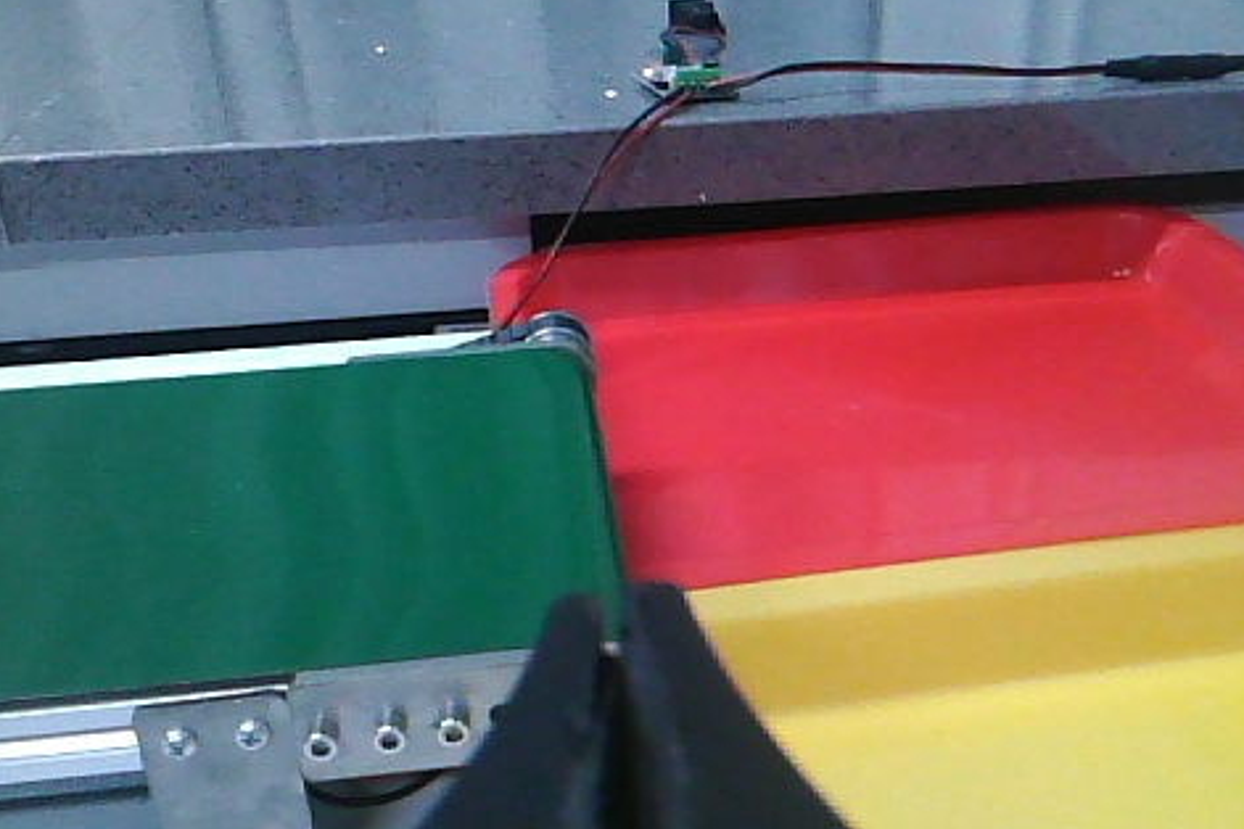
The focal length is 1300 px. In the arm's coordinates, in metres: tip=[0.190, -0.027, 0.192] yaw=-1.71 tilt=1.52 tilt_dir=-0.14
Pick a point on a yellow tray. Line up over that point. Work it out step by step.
Yellow tray: pixel (1155, 756)
Where the gripper would land: below the picture
Gap right in the picture ≈ 0.130 m
Gap up in the picture ≈ 0.182 m
Picture right, in the arm's axes = (cos(yaw), sin(yaw)) = (cos(-1.71), sin(-1.71)) = (-0.139, -0.990)
Picture up, in the arm's axes = (-sin(yaw), cos(yaw)) = (0.990, -0.139)
Move = gap right · picture right + gap up · picture up = 0.130 · (-0.139, -0.990) + 0.182 · (0.990, -0.139) = (0.162, -0.154) m
Goal = tip + move = (0.190, -0.027) + (0.162, -0.154) = (0.352, -0.181) m
Distance to move = √(0.162² + (-0.154)²) = 0.224 m
Already lined up (within 0.02 m)? 0.224 ≥ 0.02, so no
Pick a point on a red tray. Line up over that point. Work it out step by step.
Red tray: pixel (891, 392)
Where the gripper would land: below the picture
Gap right in the picture ≈ 0.101 m
Gap up in the picture ≈ 0.385 m
Picture right, in the arm's axes = (cos(yaw), sin(yaw)) = (cos(-1.71), sin(-1.71)) = (-0.139, -0.990)
Picture up, in the arm's axes = (-sin(yaw), cos(yaw)) = (0.990, -0.139)
Move = gap right · picture right + gap up · picture up = 0.101 · (-0.139, -0.990) + 0.385 · (0.990, -0.139) = (0.367, -0.154) m
Goal = tip + move = (0.190, -0.027) + (0.367, -0.154) = (0.557, -0.181) m
Distance to move = √(0.367² + (-0.154)²) = 0.398 m
Already lined up (within 0.02 m)? 0.398 ≥ 0.02, so no
